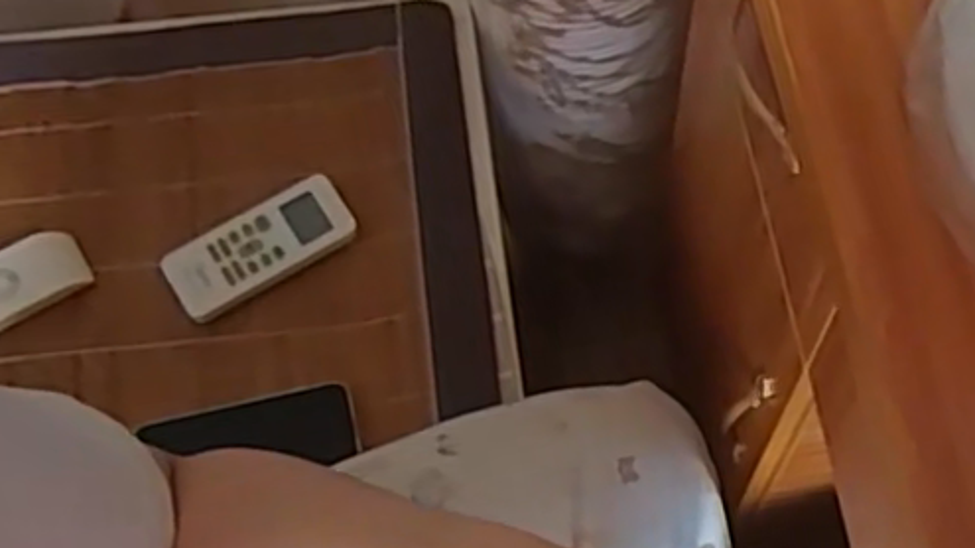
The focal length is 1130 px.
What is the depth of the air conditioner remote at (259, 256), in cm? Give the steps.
Endpoints: (174, 294), (343, 201)
Real span ≈ 13.5 cm
Span in pixels = √((343 - 174)² + (294 - 201)²) = 193 px
Depth = focal length × real span / span in pixels = 1130 × 13.5 / 193 = 79.0 cm
